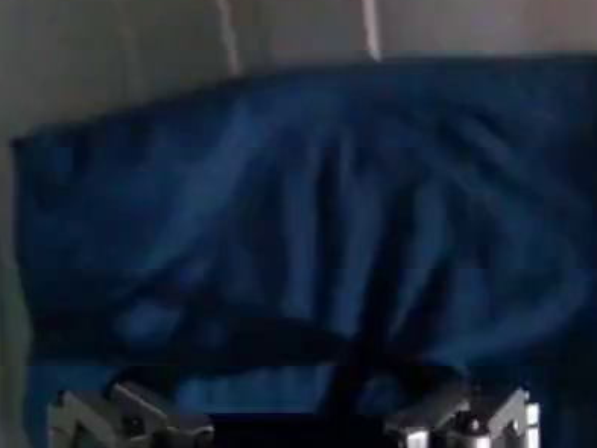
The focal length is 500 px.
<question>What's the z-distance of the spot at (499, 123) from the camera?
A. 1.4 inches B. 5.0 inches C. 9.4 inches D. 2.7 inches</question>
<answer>C</answer>
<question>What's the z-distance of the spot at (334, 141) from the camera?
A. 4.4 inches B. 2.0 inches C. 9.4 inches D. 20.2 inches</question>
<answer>C</answer>
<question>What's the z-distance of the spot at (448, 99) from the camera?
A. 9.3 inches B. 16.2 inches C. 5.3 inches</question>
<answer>A</answer>
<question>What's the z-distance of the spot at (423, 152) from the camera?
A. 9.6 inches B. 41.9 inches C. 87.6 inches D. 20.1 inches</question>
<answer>A</answer>
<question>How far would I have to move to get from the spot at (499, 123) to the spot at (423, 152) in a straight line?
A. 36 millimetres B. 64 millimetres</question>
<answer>A</answer>
